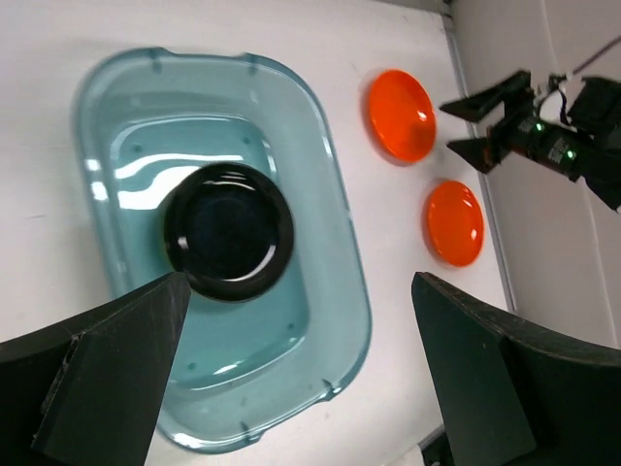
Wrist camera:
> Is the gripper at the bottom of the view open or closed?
It's open
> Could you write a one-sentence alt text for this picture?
A robot gripper hovers over a white table with a translucent teal tub holding a black dish, and two orange dishes beside it.
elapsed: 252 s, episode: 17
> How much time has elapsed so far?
252 s
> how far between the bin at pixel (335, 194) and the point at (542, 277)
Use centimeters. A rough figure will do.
54 centimetres.
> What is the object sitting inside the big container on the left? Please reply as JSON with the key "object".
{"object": "round glossy black dish"}
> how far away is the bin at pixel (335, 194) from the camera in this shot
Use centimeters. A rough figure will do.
44 centimetres.
